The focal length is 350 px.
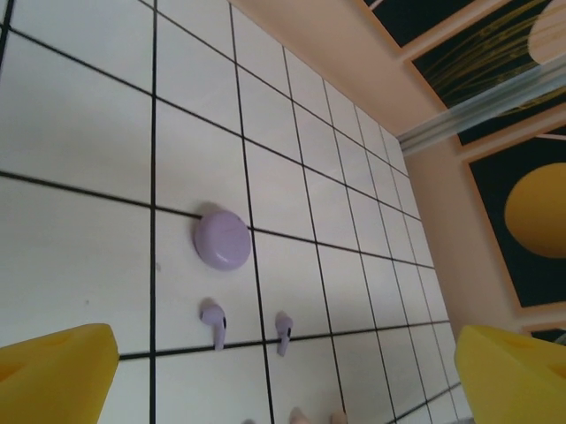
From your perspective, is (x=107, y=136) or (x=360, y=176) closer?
(x=107, y=136)

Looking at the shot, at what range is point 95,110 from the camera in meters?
0.244

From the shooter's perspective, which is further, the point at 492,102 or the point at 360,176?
the point at 492,102

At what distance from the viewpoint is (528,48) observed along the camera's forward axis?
0.621 metres

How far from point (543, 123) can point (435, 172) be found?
21.6cm

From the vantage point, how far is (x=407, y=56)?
600mm

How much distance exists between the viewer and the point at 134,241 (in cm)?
23.3

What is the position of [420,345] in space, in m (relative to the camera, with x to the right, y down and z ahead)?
(0.206, 0.196, 0.515)

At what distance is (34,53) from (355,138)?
1.541ft

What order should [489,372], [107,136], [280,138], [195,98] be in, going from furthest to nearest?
[280,138] > [195,98] > [107,136] > [489,372]

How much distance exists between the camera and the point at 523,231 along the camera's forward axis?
0.663 meters

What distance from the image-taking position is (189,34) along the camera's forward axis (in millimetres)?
353

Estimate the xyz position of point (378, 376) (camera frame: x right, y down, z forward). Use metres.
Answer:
(0.113, 0.189, 0.402)

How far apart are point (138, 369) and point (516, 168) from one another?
759mm

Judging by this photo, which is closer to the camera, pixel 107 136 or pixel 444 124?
pixel 107 136

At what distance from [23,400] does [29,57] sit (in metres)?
0.238

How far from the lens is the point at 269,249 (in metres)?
0.334

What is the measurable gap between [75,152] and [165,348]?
139 millimetres

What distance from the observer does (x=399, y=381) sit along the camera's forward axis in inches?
17.06

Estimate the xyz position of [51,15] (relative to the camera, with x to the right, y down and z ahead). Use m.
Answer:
(-0.161, -0.139, 0.243)

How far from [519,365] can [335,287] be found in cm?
33.3

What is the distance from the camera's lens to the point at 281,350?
294mm

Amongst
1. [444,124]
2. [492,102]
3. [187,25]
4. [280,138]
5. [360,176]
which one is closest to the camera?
[187,25]
